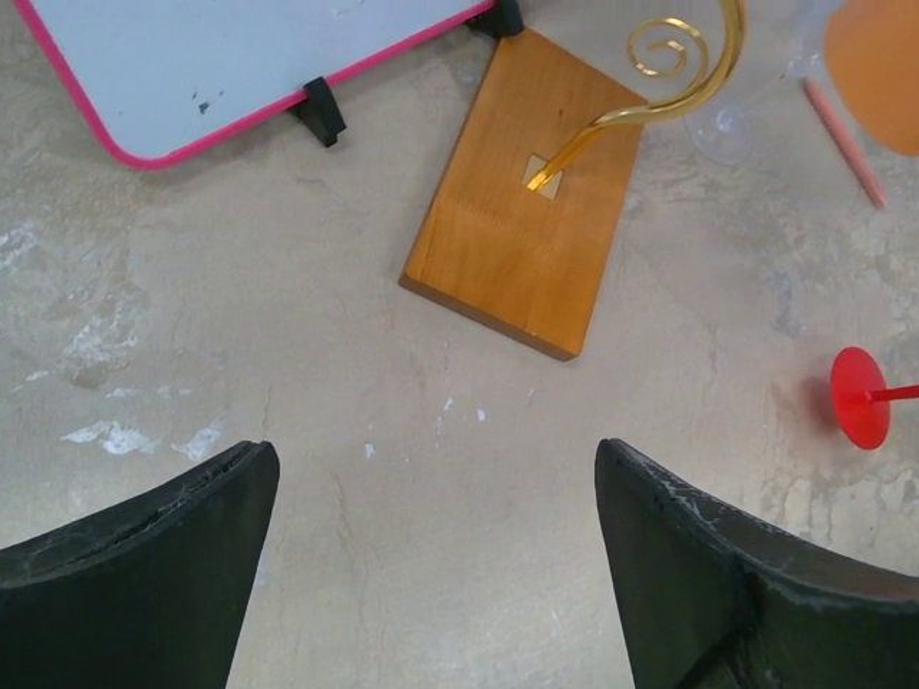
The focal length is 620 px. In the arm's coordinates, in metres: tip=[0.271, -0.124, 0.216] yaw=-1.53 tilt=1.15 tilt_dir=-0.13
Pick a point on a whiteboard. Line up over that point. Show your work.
Whiteboard: at (180, 71)
Where the gripper would land: (321, 497)
Offset right in the picture ≈ -0.090 m
Offset up in the picture ≈ 0.199 m
Picture right, in the arm's axes = (cos(yaw), sin(yaw)) = (cos(-1.53), sin(-1.53)) = (0.041, -0.999)
Picture up, in the arm's axes = (-sin(yaw), cos(yaw)) = (0.999, 0.041)
Move = offset right · picture right + offset up · picture up = -0.090 · (0.041, -0.999) + 0.199 · (0.999, 0.041) = (0.195, 0.098) m
Goal = tip + move = (0.271, -0.124) + (0.195, 0.098) = (0.466, -0.026) m
Length of the move = √(0.195² + 0.098²) = 0.218 m
Lined up before the move (within 0.02 m)? 0.218 ≥ 0.02, so no
